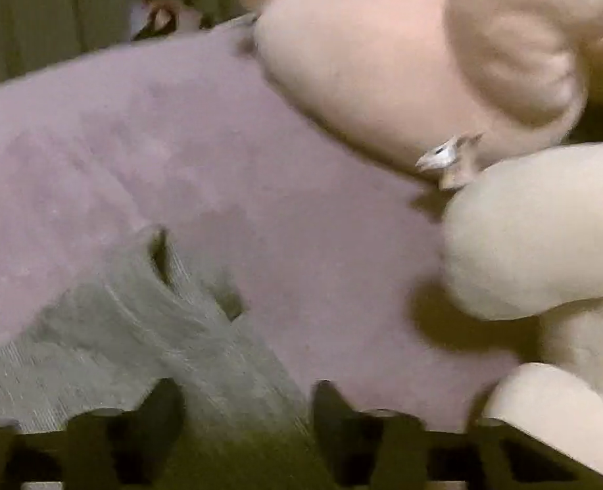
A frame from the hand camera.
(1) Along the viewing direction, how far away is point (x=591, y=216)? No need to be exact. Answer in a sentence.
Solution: The scene depth at point (x=591, y=216) is 12 centimeters.
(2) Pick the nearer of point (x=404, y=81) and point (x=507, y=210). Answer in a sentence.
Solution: Comparing point (x=404, y=81) with point (x=507, y=210), the nearer to the camera is point (x=507, y=210).
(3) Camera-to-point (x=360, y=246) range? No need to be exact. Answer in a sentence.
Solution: The estimated depth of point (x=360, y=246) from the camera is 24 centimeters.
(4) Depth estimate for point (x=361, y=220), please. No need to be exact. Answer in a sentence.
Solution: Point (x=361, y=220) lies at roughly 25 centimeters from the camera.
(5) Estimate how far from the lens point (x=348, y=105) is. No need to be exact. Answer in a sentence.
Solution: By my estimate, point (x=348, y=105) is 27 centimeters from the camera.
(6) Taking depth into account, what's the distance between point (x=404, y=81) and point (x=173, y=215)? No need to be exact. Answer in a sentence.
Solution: Point (x=173, y=215) lies at a distance from point (x=404, y=81) of about 14 centimeters.
